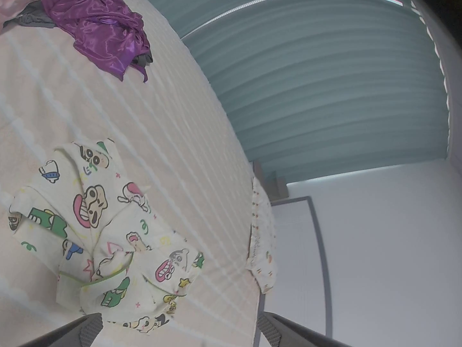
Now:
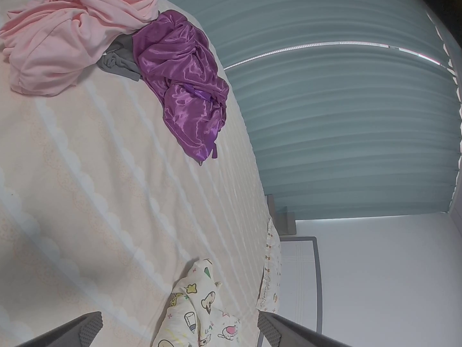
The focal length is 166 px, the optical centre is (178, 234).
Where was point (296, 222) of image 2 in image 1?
[288, 185]
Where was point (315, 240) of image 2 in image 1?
[310, 199]
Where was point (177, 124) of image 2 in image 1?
[88, 48]
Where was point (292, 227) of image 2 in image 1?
[283, 191]
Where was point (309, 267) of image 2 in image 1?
[307, 227]
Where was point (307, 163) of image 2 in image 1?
[287, 118]
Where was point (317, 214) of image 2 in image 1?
[309, 174]
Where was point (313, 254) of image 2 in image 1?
[310, 215]
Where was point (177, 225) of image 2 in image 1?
[76, 112]
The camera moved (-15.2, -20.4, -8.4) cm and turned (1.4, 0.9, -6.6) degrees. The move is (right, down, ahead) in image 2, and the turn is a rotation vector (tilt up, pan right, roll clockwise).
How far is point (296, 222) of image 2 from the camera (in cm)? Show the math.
Match in image 1: (288, 185)
Lens distortion: too large to triangulate
Estimated depth ≈ 163.2 cm
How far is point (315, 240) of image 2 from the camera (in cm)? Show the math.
Match in image 1: (310, 199)
Lens distortion: too large to triangulate
Estimated depth ≈ 134.9 cm
